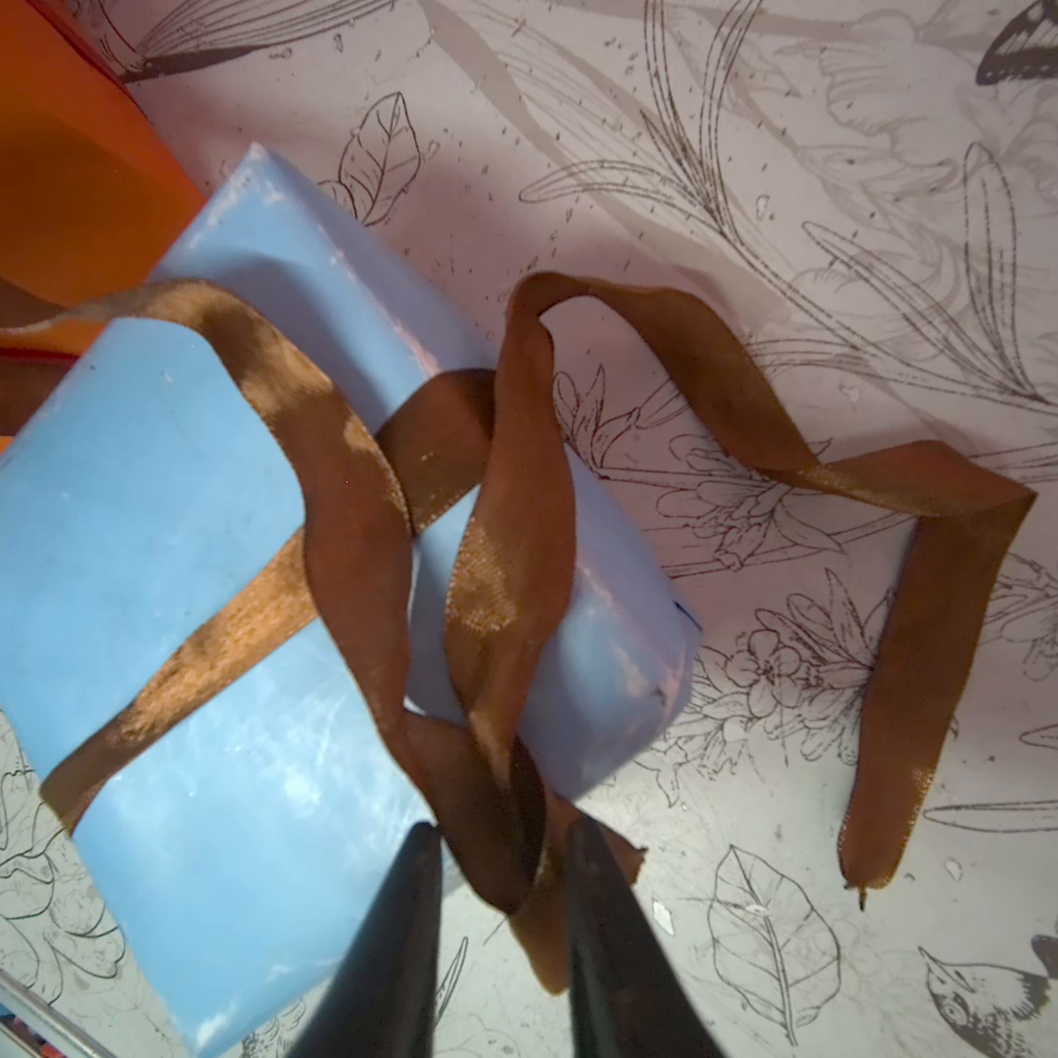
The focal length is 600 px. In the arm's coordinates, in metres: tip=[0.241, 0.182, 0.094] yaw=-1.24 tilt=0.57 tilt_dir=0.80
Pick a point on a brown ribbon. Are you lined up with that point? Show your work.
Brown ribbon: at (492, 549)
Where the gripper would land: (504, 858)
Gap right in the picture ≈ -0.002 m
Gap up in the picture ≈ 0.046 m
Picture right, in the arm's axes = (cos(yaw), sin(yaw)) = (cos(-1.24), sin(-1.24)) = (0.325, -0.946)
Picture up, in the arm's axes = (-sin(yaw), cos(yaw)) = (0.946, 0.325)
Move = gap right × picture right + gap up × picture up = -0.002 × (0.325, -0.946) + 0.046 × (0.946, 0.325) = (0.043, 0.017) m
New position = tip + move = (0.241, 0.182) + (0.043, 0.017) = (0.284, 0.199) m
Distance to move = √(0.043² + 0.017²) = 0.046 m
Lined up (within 0.02 m)? 0.046 ≥ 0.02, so no
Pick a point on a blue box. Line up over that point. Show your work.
Blue box: at (182, 549)
Where the gripper would land: (504, 858)
Gap right in the picture ≈ -0.071 m
Gap up in the picture ≈ 0.046 m
Picture right, in the arm's axes = (cos(yaw), sin(yaw)) = (cos(-1.24), sin(-1.24)) = (0.325, -0.946)
Picture up, in the arm's axes = (-sin(yaw), cos(yaw)) = (0.946, 0.325)
Move = gap right × picture right + gap up × picture up = -0.071 × (0.325, -0.946) + 0.046 × (0.946, 0.325) = (0.020, 0.082) m
New position = tip + move = (0.241, 0.182) + (0.020, 0.082) = (0.261, 0.264) m
Distance to move = √(0.020² + 0.082²) = 0.084 m
Lined up already (within 0.02 m)? 0.084 ≥ 0.02, so no
